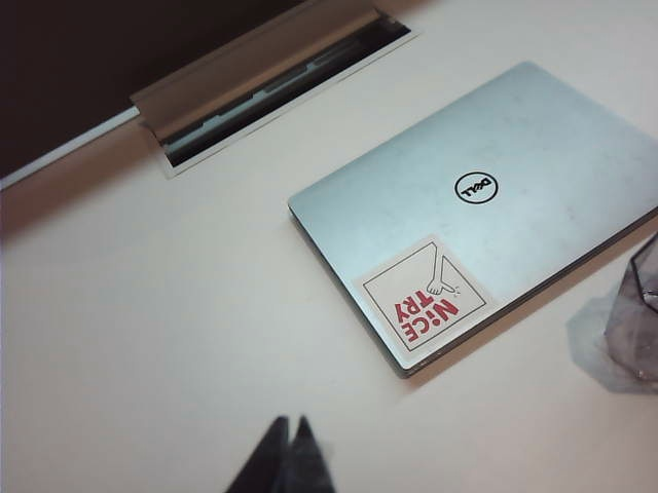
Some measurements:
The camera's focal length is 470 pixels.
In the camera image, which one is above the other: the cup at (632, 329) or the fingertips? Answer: The cup at (632, 329).
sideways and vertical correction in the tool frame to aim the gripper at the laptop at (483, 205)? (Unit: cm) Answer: Right 14.5 cm, then down 10.1 cm.
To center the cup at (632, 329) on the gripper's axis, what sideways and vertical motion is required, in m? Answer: Right 0.241 m, then down 0.158 m.
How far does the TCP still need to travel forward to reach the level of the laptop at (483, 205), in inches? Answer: 13.6 in.
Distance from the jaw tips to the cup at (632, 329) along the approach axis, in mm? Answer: 232 mm.
